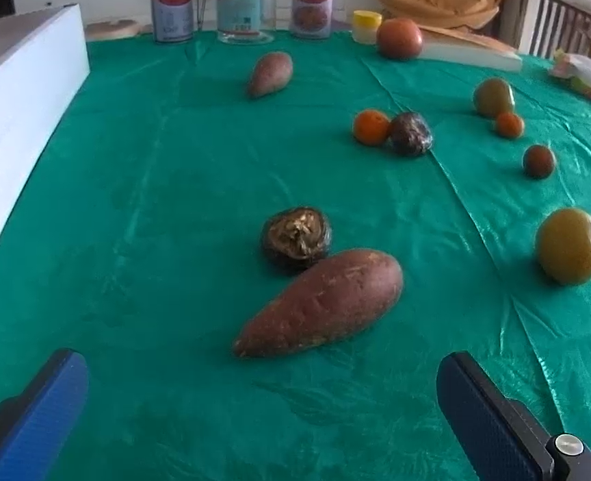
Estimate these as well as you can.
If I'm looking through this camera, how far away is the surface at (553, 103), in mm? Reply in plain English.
Depth: 507 millimetres.
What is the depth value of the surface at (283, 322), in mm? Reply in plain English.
Close to 183 millimetres.
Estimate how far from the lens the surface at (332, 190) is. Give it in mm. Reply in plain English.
That's 299 millimetres.
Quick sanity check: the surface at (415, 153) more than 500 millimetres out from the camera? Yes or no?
no
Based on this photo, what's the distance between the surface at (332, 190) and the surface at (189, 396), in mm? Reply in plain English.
roughly 178 millimetres
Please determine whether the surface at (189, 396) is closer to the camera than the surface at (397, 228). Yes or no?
yes
